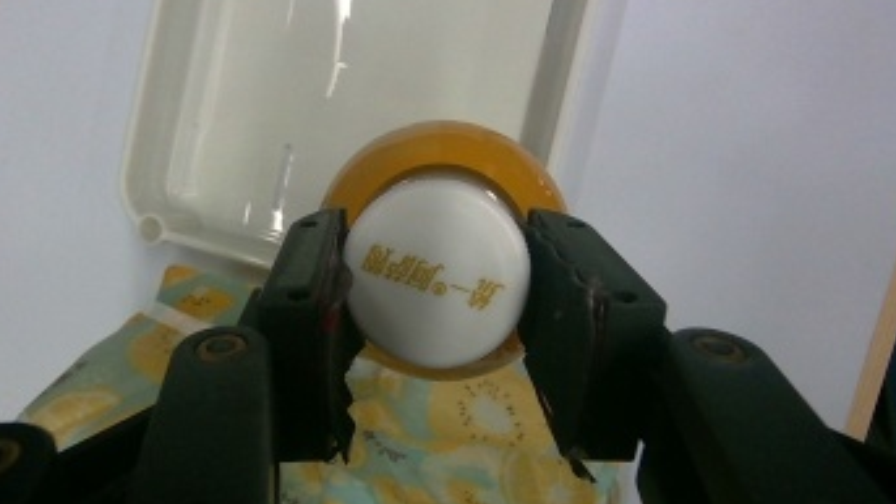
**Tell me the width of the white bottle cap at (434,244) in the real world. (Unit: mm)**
29 millimetres.

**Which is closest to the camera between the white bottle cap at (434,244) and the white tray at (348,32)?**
The white bottle cap.

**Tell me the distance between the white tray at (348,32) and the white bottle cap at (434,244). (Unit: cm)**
23.0 centimetres.

